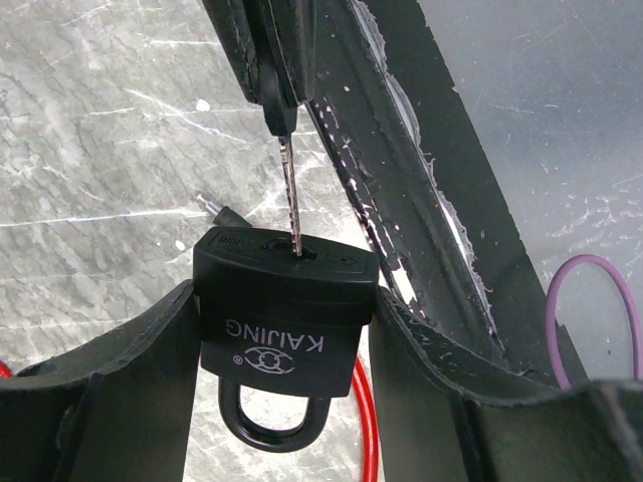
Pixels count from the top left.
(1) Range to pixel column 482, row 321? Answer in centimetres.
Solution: 37.6
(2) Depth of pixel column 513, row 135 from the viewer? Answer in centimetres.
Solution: 37.7
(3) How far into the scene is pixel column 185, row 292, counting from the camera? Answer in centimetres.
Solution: 12.8
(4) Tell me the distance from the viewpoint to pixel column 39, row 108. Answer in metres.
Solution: 0.301
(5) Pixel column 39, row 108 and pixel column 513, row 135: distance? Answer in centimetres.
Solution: 37.4
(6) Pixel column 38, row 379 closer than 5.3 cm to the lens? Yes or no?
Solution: no
